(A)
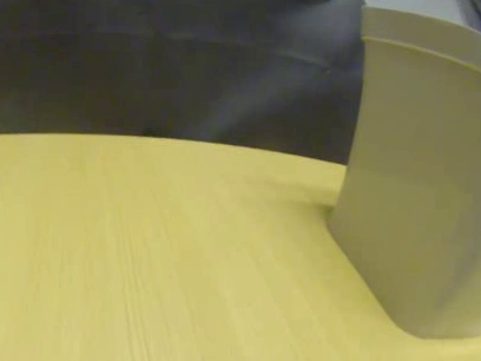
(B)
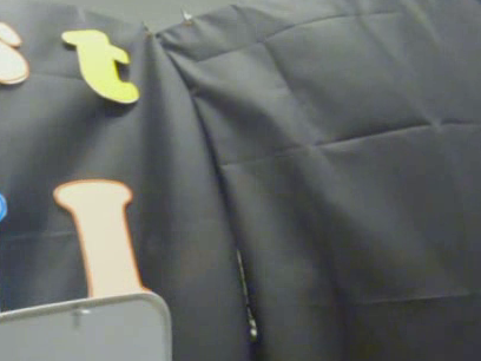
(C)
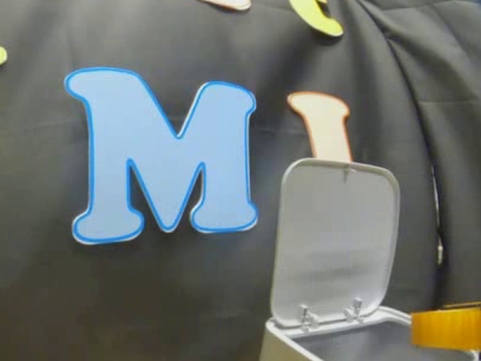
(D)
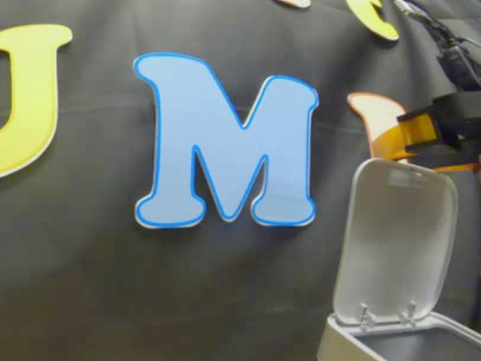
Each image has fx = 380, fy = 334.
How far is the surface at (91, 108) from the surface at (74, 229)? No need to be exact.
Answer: 22 centimetres
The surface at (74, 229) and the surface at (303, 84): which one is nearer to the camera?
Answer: The surface at (74, 229)
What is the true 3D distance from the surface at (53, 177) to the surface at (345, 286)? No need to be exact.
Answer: 44 centimetres
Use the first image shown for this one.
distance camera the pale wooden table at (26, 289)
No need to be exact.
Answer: 21 centimetres
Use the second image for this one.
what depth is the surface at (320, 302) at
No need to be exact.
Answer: 83 centimetres
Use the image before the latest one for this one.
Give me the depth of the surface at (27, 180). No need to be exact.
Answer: 51 centimetres
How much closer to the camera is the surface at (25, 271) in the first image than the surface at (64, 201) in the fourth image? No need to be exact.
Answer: 29 centimetres
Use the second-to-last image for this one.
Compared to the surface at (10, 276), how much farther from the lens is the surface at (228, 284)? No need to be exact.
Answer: 19 centimetres
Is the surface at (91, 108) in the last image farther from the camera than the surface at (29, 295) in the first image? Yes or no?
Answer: Yes
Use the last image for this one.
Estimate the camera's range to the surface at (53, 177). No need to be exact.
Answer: 52 centimetres
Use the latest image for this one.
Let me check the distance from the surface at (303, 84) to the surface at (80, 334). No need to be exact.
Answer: 68 centimetres
